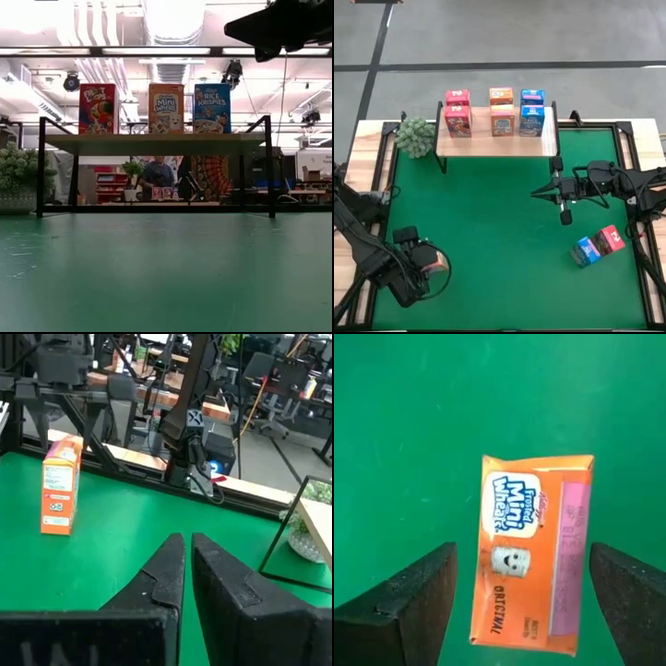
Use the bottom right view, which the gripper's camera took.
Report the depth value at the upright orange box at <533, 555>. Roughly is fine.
approximately 11 cm
